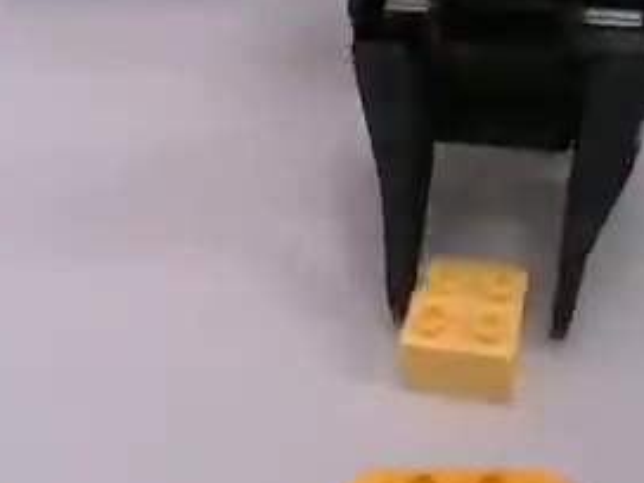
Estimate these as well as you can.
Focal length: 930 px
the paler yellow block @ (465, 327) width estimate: 32 millimetres.
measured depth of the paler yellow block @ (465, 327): 255 millimetres.
